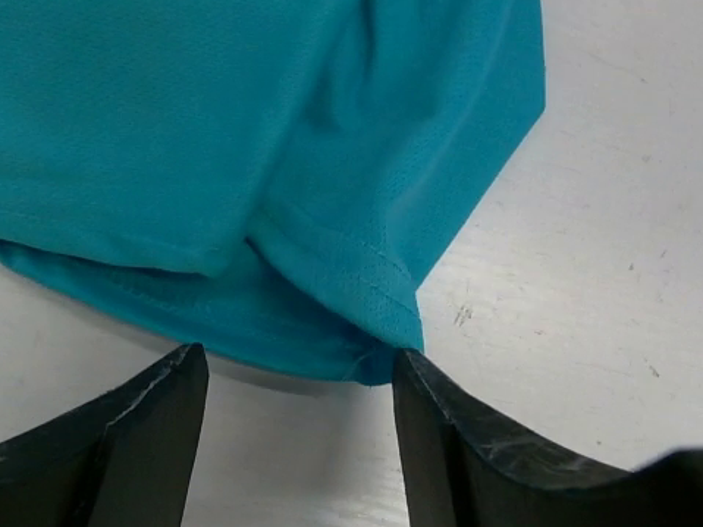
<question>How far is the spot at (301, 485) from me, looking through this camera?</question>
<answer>around 0.165 m</answer>
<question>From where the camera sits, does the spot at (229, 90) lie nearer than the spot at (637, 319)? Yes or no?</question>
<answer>yes</answer>
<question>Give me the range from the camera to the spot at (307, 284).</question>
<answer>around 0.148 m</answer>
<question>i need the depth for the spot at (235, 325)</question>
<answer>around 0.157 m</answer>
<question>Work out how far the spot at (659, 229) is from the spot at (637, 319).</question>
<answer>around 0.029 m</answer>
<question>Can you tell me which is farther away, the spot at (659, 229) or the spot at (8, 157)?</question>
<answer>the spot at (659, 229)</answer>
